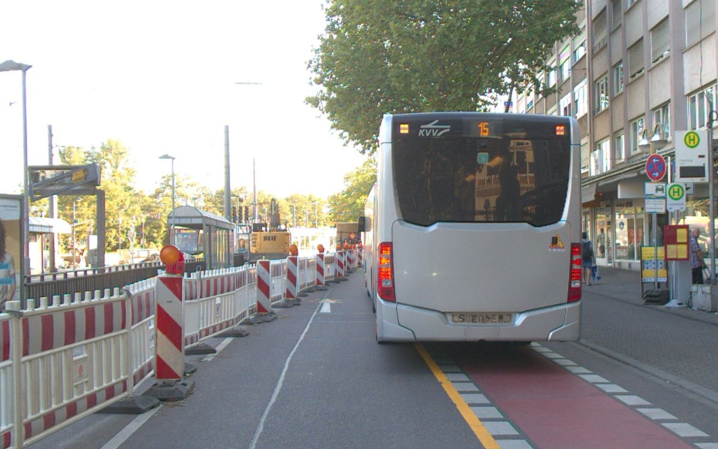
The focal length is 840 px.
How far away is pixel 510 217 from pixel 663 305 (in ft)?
32.8

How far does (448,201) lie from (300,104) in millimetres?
25416

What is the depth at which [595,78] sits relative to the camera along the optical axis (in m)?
40.0

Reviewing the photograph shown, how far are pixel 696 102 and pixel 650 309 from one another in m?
11.6

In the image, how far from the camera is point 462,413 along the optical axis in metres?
7.69

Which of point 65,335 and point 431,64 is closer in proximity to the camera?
point 65,335

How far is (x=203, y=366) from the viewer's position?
35.4ft

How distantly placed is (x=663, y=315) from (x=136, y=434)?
1282 centimetres

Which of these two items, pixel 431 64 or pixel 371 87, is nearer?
pixel 431 64

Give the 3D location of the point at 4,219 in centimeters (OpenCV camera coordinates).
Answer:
(-586, -7, 1441)

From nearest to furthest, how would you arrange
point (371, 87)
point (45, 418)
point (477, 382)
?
point (45, 418), point (477, 382), point (371, 87)

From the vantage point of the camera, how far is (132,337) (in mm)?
8203

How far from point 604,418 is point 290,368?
14.1 ft

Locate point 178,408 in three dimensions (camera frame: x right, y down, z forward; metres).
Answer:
(-1.72, 1.68, 8.19)

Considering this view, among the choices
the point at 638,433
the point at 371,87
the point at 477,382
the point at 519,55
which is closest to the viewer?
the point at 638,433

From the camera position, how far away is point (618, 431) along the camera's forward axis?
6.84 m

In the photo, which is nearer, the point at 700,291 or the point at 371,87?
the point at 700,291

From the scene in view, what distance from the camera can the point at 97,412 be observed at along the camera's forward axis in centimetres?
726

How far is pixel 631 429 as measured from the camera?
6917 millimetres

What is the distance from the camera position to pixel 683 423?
7.14 metres

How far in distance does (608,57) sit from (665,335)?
26172mm

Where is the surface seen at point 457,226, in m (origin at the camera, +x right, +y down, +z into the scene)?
(1.15, 0.03, 9.78)

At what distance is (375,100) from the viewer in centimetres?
3593
